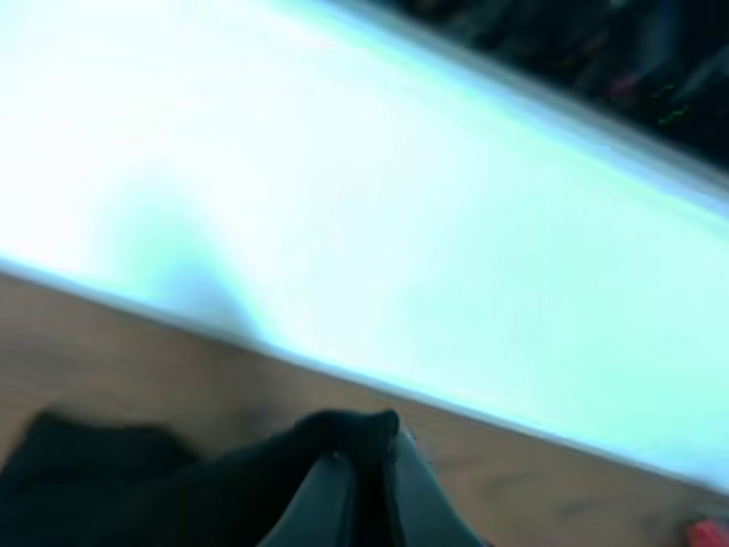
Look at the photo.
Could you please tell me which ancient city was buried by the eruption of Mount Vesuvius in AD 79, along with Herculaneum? The city was Pompeii.
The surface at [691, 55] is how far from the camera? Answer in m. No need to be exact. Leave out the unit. 0.38
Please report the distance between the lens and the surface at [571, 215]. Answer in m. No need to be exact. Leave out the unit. 0.44
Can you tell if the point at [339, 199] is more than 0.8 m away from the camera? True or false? False.
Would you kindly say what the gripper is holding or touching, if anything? The photo is too blurry to tell whether the gripper is holding or touching anything.
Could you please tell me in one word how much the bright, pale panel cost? Unknown
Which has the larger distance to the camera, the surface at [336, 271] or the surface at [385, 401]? surface at [385, 401]
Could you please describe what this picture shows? It is a blurry, tilted close-up of a bright, pale bluish-white surface beside a brown wood-like surface, with dark shapes at the bottom and a dark, cluttered area in the top right corner.
